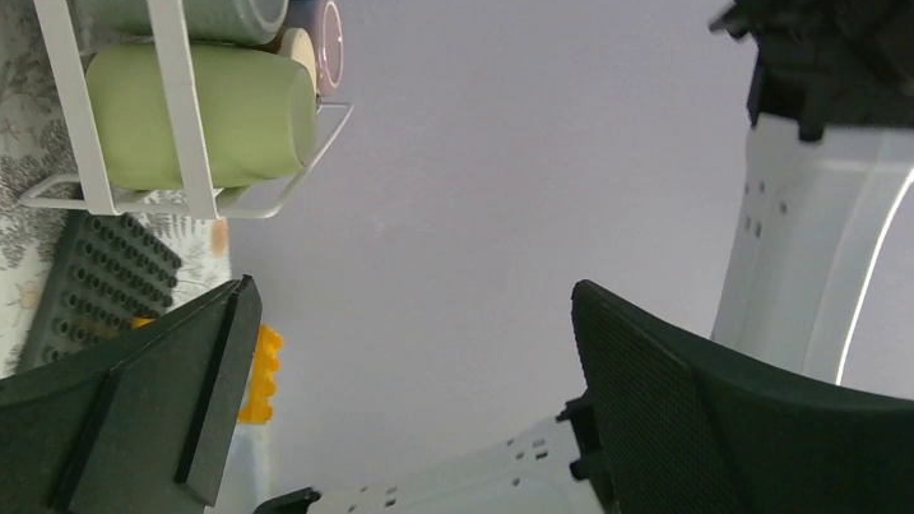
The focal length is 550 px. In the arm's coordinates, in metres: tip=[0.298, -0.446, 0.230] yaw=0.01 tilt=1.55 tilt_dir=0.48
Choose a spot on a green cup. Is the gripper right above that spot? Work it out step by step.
Green cup: pixel (255, 87)
Where the gripper would land: left of the image
Error right in the image ≈ 0.146 m
Error up in the image ≈ 0.027 m
Image right, in the arm's axes = (cos(yaw), sin(yaw)) = (cos(0.01), sin(0.01)) = (1.000, 0.010)
Image up, in the arm's axes = (-sin(yaw), cos(yaw)) = (-0.010, 1.000)
Move = error right × image right + error up × image up = 0.146 × (1.000, 0.010) + 0.027 × (-0.010, 1.000) = (0.146, 0.028) m
Goal = tip + move = (0.298, -0.446) + (0.146, 0.028) = (0.444, -0.418) m
Length of the move = √(0.146² + 0.028²) = 0.149 m
Lined up (within 0.02 m)? 0.149 ≥ 0.02, so no
